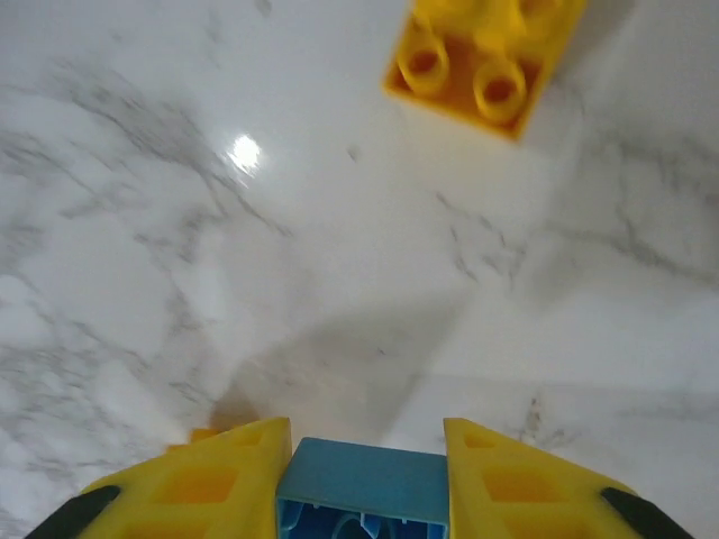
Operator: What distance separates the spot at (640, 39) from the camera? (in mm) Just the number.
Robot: 97
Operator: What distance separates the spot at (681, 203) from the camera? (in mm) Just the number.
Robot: 100
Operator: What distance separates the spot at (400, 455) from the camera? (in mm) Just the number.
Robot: 96
